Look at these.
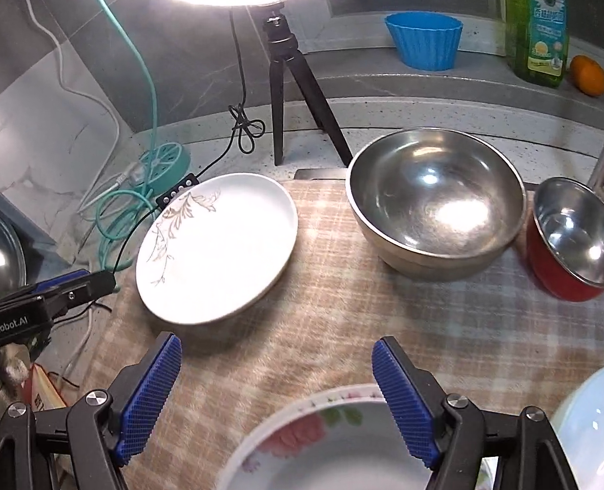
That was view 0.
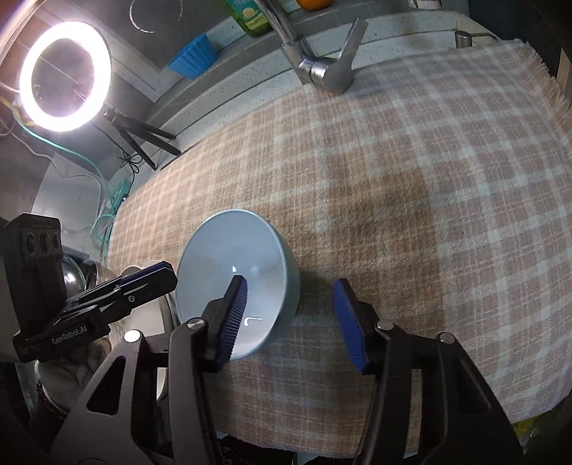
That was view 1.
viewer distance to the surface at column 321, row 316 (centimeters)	16.4
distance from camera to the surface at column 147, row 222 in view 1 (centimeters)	34.8
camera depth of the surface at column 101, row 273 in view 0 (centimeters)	18.2
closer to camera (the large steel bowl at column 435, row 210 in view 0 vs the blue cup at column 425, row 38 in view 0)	large steel bowl
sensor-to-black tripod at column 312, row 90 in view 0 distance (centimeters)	31.3
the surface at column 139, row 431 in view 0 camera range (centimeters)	6.6
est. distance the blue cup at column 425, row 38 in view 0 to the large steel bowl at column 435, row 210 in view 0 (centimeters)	24.2
